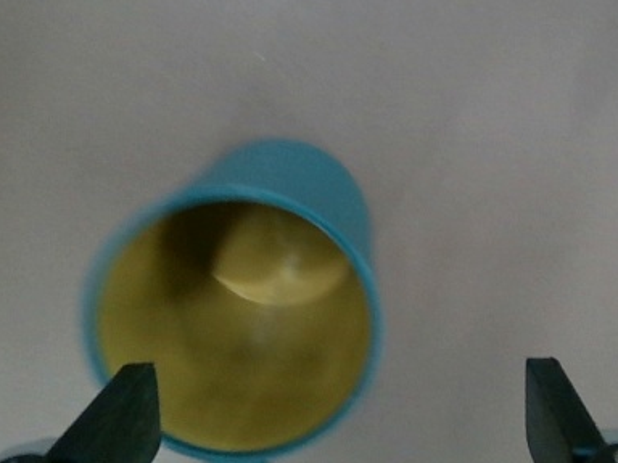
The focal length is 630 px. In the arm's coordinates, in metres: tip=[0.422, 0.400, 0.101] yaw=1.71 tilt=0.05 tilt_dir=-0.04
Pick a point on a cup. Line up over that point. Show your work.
Cup: at (238, 285)
Spot straight below the gripper: (357, 247)
Offset right in the image ≈ -0.048 m
Offset up in the image ≈ -0.012 m
Image right, in the arm's axes = (cos(yaw), sin(yaw)) = (cos(1.71), sin(1.71)) = (-0.139, 0.990)
Image up, in the arm's axes = (-sin(yaw), cos(yaw)) = (-0.990, -0.139)
Move = offset right × image right + offset up × image up = -0.048 × (-0.139, 0.990) + (-0.012) × (-0.990, -0.139) = (0.019, -0.046) m
New position = tip + move = (0.422, 0.400) + (0.019, -0.046) = (0.441, 0.354) m
Length of the move = √(0.019² + (-0.046)²) = 0.050 m
Already lined up (within 0.02 m)? 0.050 ≥ 0.02, so no
